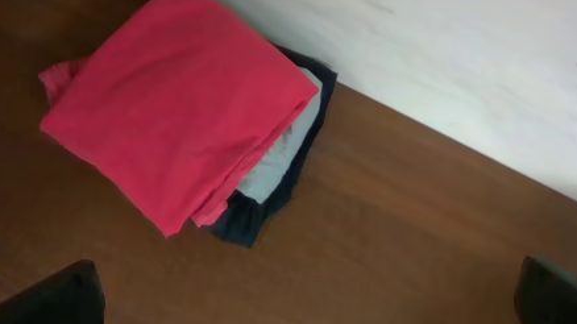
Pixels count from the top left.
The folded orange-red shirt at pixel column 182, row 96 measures 0.201 metres across.
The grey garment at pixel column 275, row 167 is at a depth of 0.480 metres.
